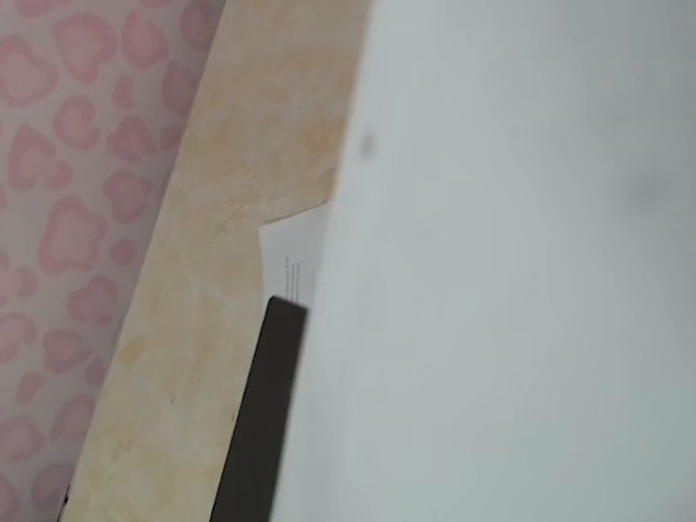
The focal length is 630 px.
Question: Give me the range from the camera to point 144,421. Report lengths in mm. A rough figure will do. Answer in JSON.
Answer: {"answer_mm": 617}

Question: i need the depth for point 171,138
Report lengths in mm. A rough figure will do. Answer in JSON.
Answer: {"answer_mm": 769}

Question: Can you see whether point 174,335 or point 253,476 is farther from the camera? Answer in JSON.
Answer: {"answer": "point 174,335"}

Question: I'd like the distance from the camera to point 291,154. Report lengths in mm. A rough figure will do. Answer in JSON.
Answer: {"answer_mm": 550}

